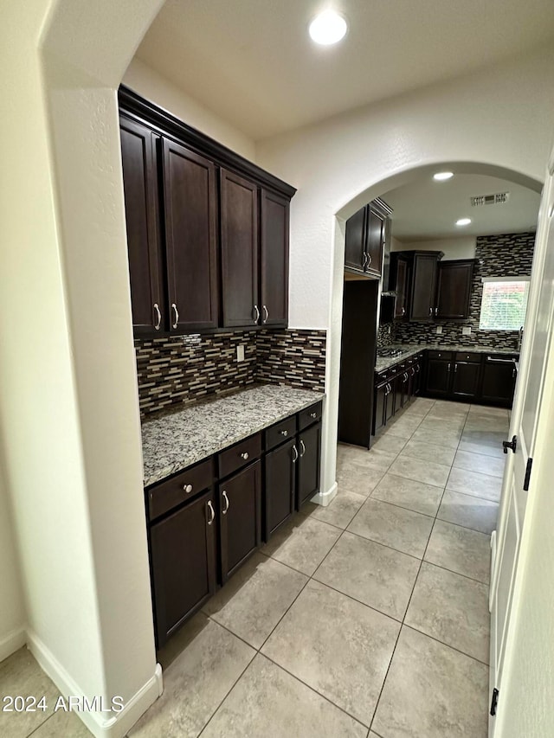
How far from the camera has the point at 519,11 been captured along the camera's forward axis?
1420 mm

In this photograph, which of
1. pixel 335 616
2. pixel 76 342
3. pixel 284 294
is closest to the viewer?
pixel 76 342

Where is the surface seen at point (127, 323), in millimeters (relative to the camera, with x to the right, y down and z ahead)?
(-491, -151, 1093)

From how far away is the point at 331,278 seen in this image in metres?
2.38

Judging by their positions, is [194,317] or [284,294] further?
[284,294]

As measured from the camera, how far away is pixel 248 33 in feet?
5.12

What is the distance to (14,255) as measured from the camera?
1.06 metres

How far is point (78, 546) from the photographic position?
1.12m

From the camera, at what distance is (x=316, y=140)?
232 centimetres

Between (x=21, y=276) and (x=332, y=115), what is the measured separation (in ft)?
7.10

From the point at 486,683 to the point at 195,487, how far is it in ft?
5.01

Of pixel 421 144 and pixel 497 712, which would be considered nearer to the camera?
pixel 497 712

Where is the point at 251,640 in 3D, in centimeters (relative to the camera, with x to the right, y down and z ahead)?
(-12, 133, 162)

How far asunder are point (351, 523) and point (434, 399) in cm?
407

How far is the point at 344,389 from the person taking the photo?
3.80 metres

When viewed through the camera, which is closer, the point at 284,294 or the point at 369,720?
the point at 369,720

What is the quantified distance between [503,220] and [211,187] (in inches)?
180

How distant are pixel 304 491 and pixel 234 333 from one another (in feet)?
4.30

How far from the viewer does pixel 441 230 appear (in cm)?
527

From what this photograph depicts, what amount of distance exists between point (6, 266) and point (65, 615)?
1325mm

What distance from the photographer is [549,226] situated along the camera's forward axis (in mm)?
1363

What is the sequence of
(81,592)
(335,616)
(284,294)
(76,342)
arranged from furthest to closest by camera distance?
(284,294), (335,616), (81,592), (76,342)

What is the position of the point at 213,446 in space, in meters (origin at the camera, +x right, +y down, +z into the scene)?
(-0.30, 0.36, 1.57)
